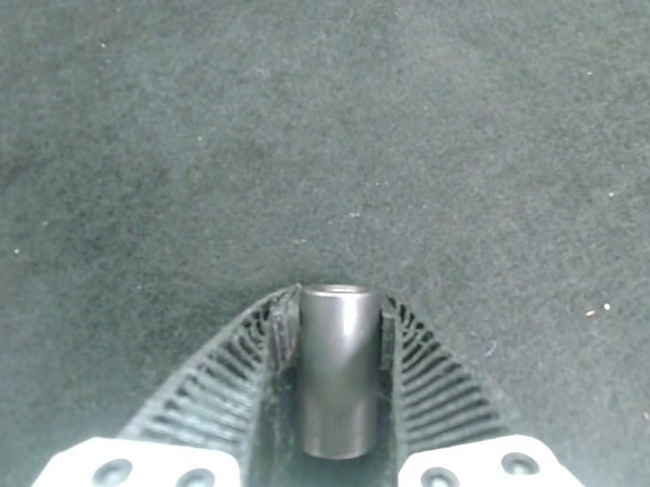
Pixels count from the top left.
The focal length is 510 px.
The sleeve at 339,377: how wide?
Side to side, the width of the sleeve at 339,377 is about 0.017 meters.
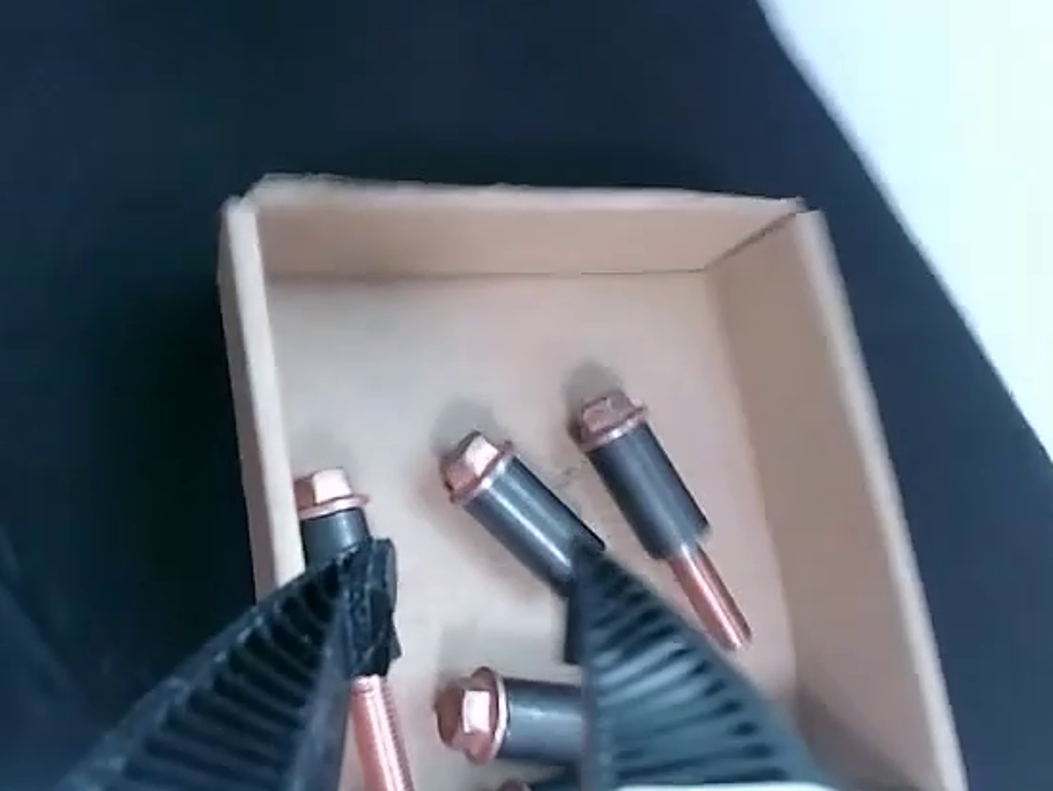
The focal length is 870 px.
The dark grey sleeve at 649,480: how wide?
Side to side, the width of the dark grey sleeve at 649,480 is about 0.019 meters.
